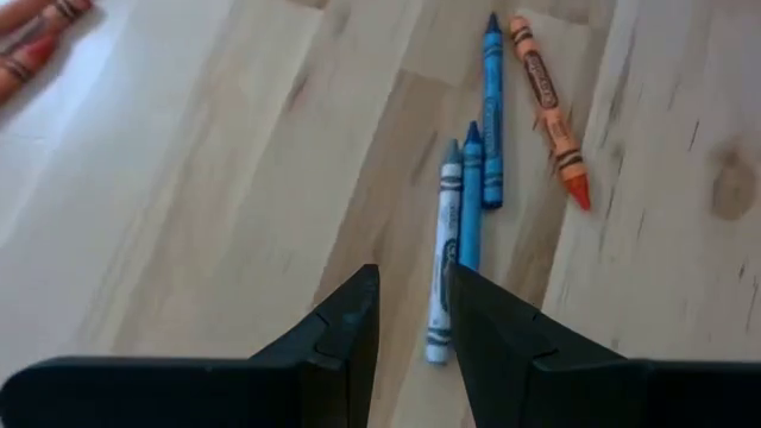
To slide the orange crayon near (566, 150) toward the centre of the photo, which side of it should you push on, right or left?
right

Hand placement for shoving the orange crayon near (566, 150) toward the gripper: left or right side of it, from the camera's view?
right

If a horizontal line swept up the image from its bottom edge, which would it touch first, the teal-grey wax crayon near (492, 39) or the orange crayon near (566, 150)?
the orange crayon

